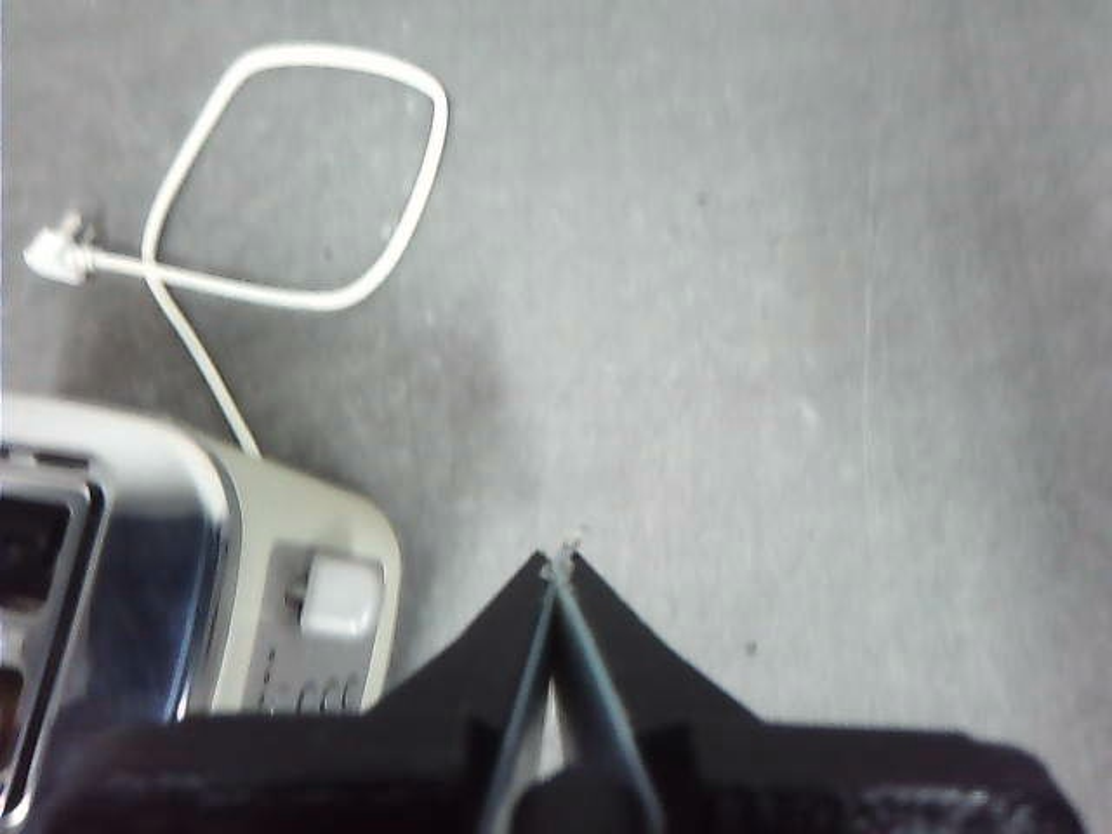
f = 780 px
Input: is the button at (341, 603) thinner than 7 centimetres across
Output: yes
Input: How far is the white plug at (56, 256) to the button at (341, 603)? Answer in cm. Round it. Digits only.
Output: 35
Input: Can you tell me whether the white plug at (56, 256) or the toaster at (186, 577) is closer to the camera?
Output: toaster
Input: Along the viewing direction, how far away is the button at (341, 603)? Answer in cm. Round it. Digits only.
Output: 29
